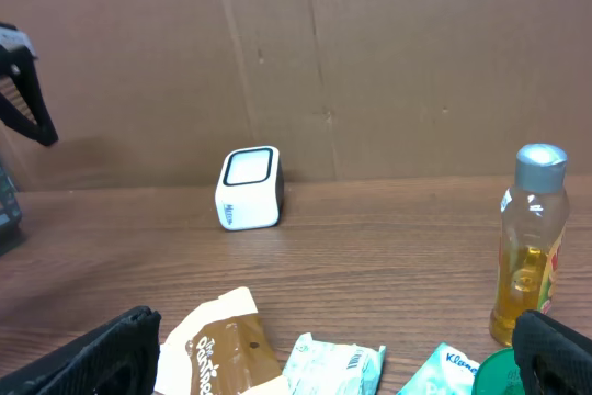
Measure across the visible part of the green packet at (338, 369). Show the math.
Actual size ≈ 7.4 cm
Opposite edges: (287, 361), (380, 377)
Apparent size = √((380 - 287)² + (377 - 361)²) = 94 px
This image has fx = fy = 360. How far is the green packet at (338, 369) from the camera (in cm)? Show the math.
Distance = focal length × actual size / apparent size = 360 × 7.4 / 94 = 28.3 cm
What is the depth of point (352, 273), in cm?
40.6
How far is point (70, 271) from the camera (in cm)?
48.5
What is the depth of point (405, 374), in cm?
28.2
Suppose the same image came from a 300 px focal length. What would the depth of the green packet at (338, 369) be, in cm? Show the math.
Distance = focal length × actual size / apparent size = 300 × 7.4 / 94 = 23.6 cm
